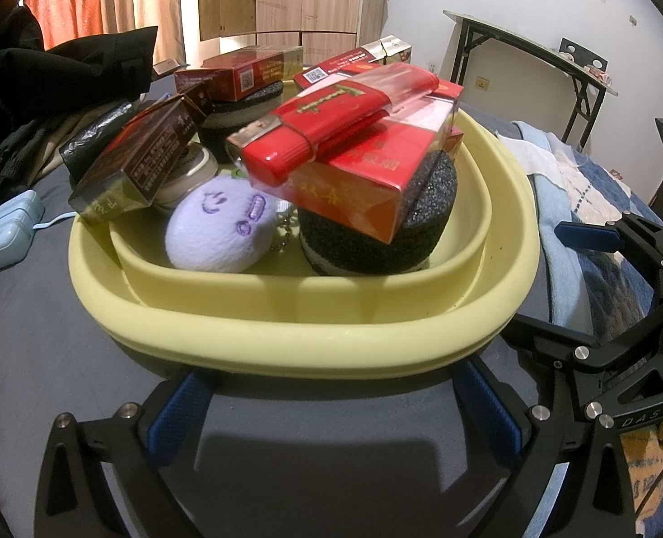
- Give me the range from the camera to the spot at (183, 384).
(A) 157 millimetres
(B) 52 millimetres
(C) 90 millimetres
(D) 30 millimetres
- C
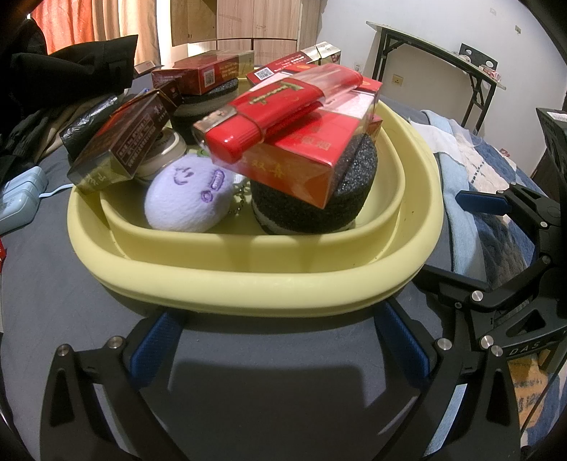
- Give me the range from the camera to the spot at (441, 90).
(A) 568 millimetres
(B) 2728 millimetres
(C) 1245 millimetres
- C
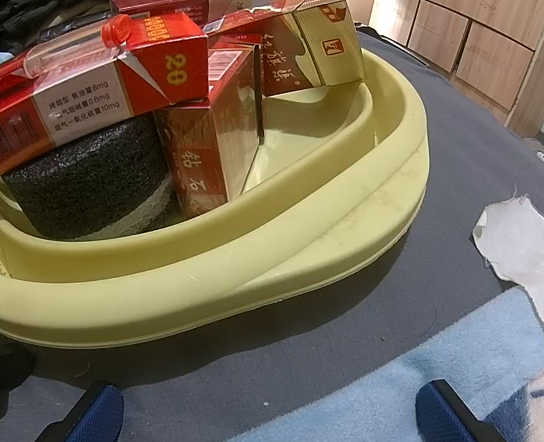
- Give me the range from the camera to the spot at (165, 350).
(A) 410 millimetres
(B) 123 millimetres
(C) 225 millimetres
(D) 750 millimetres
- B
